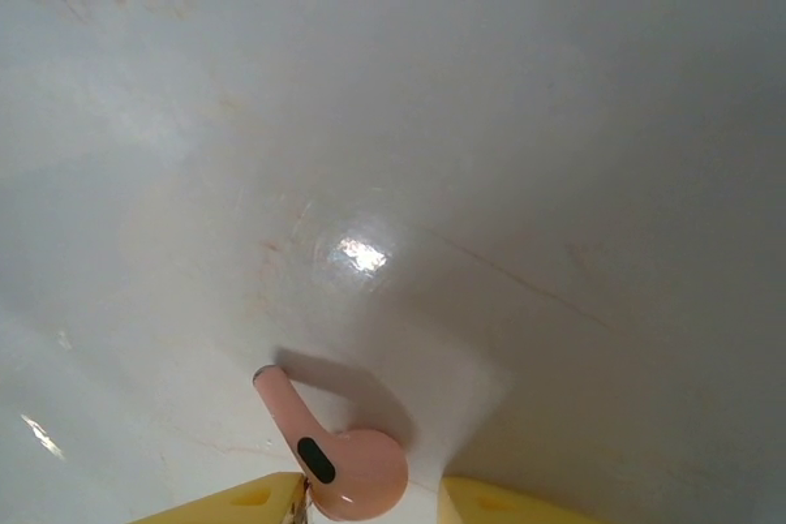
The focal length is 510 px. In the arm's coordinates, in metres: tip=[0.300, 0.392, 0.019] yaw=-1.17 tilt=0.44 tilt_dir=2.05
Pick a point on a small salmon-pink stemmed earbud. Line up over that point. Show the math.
Small salmon-pink stemmed earbud: pixel (356, 469)
Where the gripper would land: (373, 495)
Gap right in the picture ≈ 0.000 m
Gap up in the picture ≈ 0.012 m
Picture right, in the arm's axes = (cos(yaw), sin(yaw)) = (cos(-1.17), sin(-1.17)) = (0.390, -0.921)
Picture up, in the arm's axes = (-sin(yaw), cos(yaw)) = (0.921, 0.390)
Move = gap right × picture right + gap up × picture up = 0.000 × (0.390, -0.921) + 0.012 × (0.921, 0.390) = (0.011, 0.005) m
Goal = tip + move = (0.300, 0.392) + (0.011, 0.005) = (0.311, 0.397) m
Distance to move = √(0.011² + 0.005²) = 0.012 m
Already lined up (within 0.02 m)? 0.012 < 0.02, so yes
